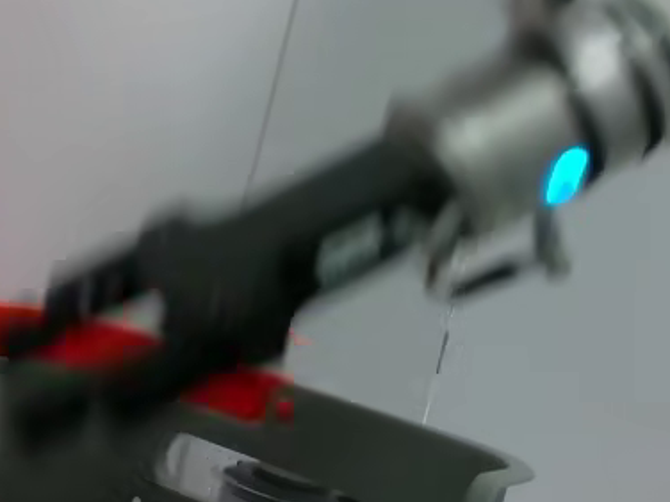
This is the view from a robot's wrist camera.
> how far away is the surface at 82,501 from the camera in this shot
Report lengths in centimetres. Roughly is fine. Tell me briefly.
Maybe 50 cm.
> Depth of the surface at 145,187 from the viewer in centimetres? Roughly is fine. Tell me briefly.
Roughly 59 cm.
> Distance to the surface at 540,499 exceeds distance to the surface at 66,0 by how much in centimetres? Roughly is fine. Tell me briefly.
Roughly 44 cm.
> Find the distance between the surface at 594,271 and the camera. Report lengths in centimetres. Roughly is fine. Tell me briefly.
Roughly 96 cm from the viewpoint.
